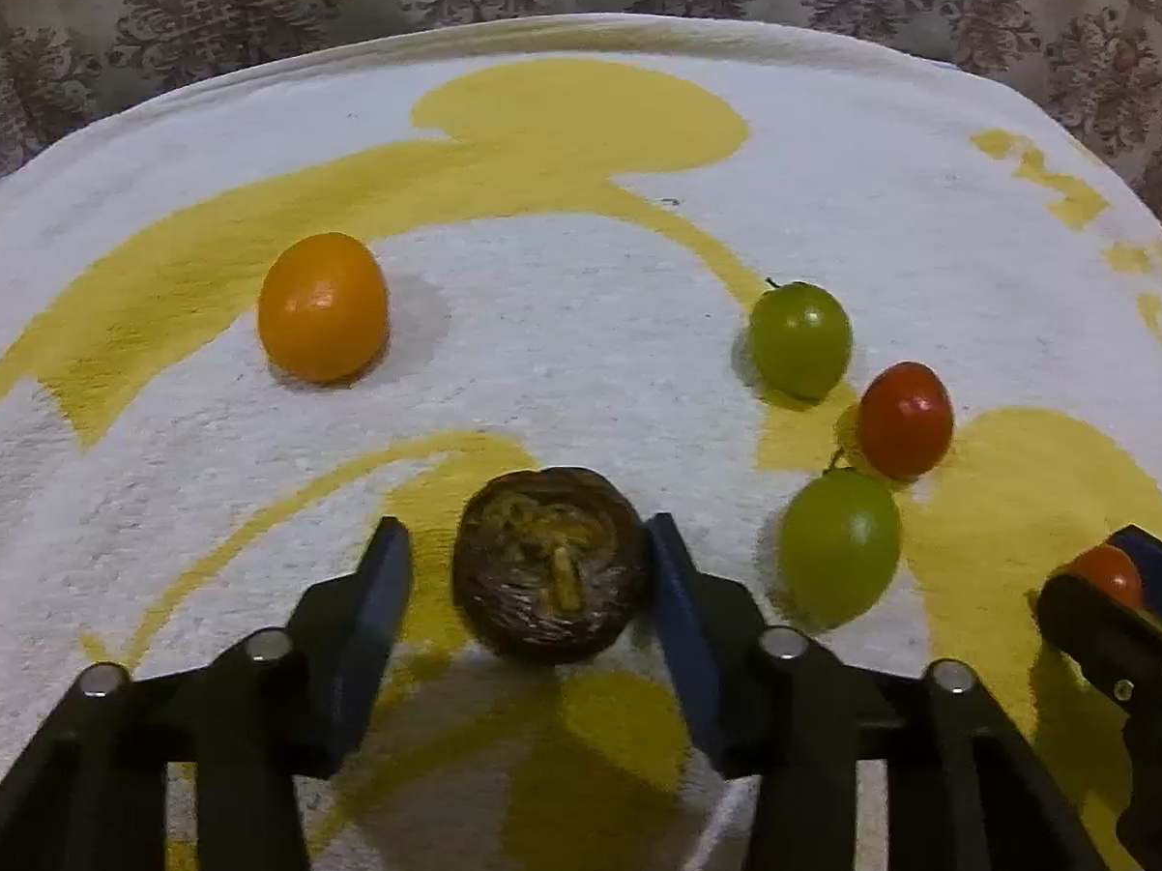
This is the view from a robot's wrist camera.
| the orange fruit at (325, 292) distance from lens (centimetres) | 14 |
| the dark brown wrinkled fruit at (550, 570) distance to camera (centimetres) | 10 |
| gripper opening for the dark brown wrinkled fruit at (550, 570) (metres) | 0.04 |
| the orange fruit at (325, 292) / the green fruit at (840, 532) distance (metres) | 0.13 |
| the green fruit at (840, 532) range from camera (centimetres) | 10 |
